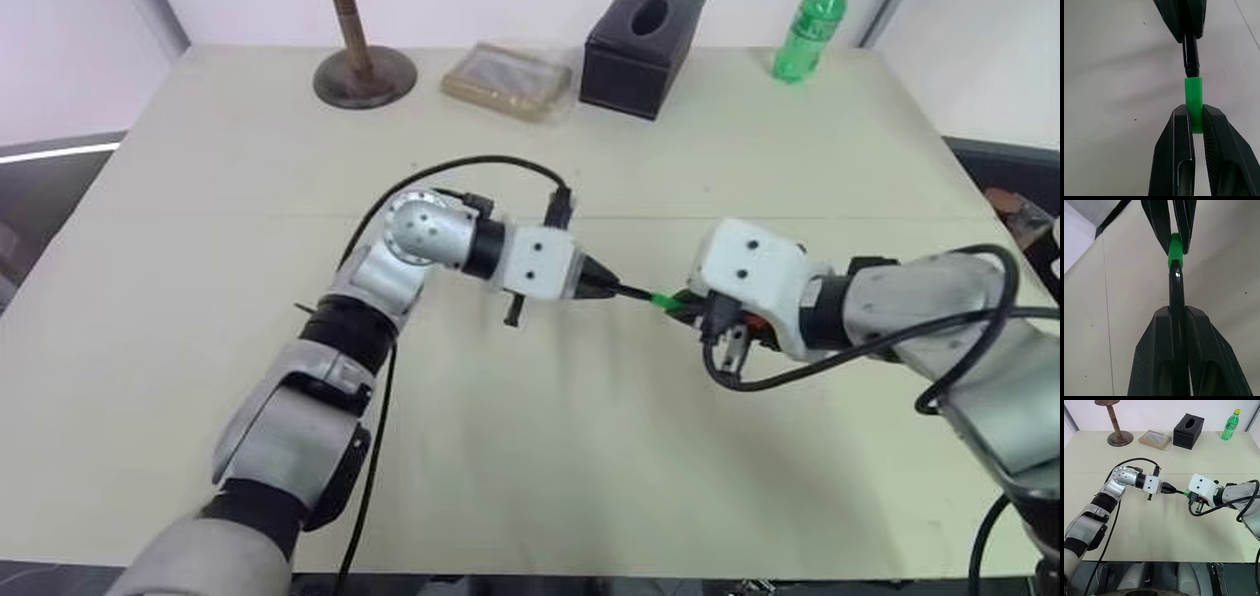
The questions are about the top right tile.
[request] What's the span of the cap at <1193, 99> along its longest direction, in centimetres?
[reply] About 3.4 centimetres.
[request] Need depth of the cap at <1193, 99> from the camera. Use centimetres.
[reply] About 9.5 centimetres.
